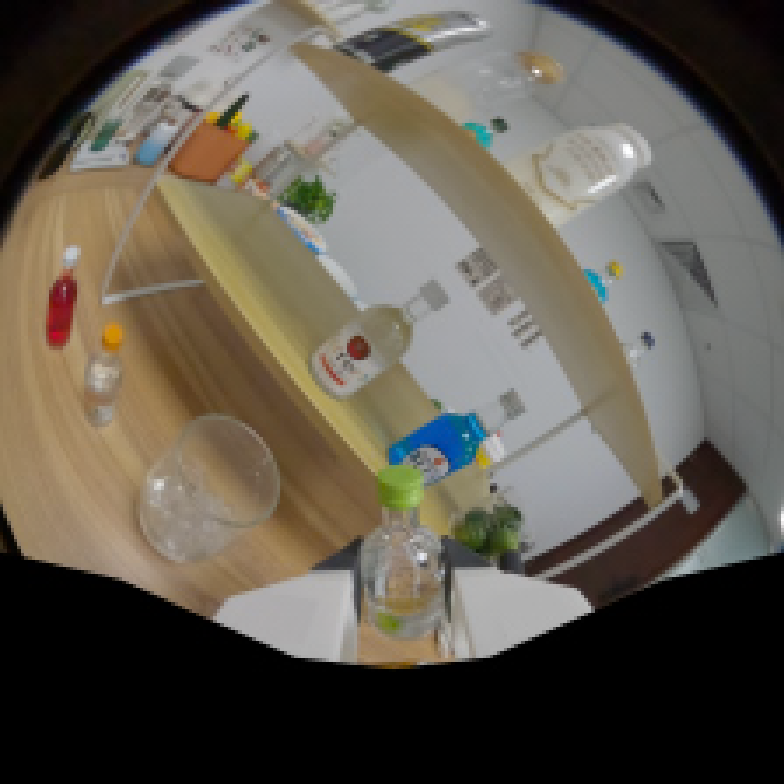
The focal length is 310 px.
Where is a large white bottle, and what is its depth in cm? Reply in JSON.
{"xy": [379, 337], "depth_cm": 17.7}
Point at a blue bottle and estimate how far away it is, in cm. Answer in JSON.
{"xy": [446, 446], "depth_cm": 19.3}
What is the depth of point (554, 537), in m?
2.402
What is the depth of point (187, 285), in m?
0.336
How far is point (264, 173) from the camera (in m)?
0.498
